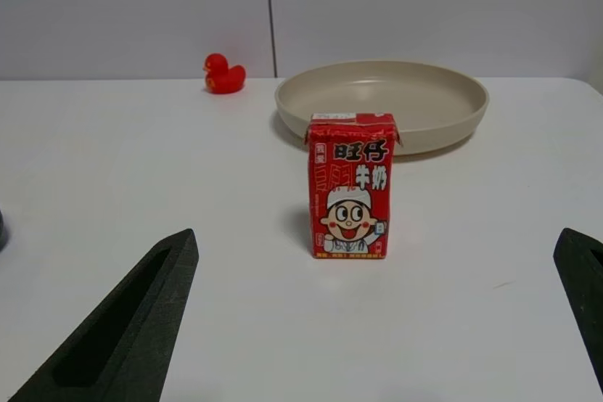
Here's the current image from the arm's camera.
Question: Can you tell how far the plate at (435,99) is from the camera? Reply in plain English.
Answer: About 21.0 inches.

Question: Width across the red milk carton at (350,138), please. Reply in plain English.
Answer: About 1.9 inches, judging by the image.

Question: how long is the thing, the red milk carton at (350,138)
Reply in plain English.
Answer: I'd put the red milk carton at (350,138) at 3.6 inches.

